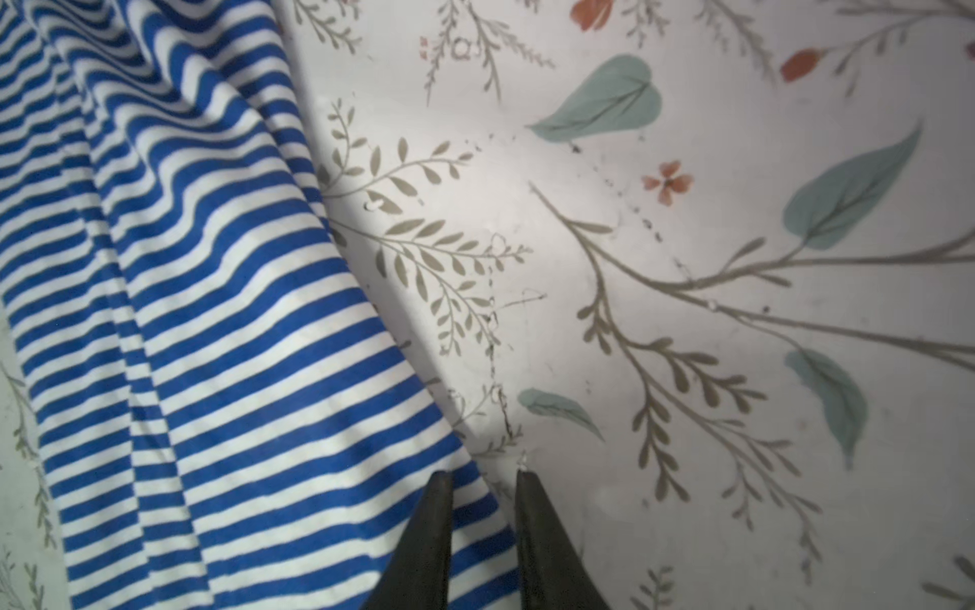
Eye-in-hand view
[request] Which way must you shift to be aligned with the striped cloth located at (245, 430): left or right? Reply in plain English.
[reply] Left, judging by the image.
[request] How far forward, along the gripper's axis, is the striped cloth from the tips of the jaws, in inches? Reply in plain English.
[reply] 0.6 inches forward.
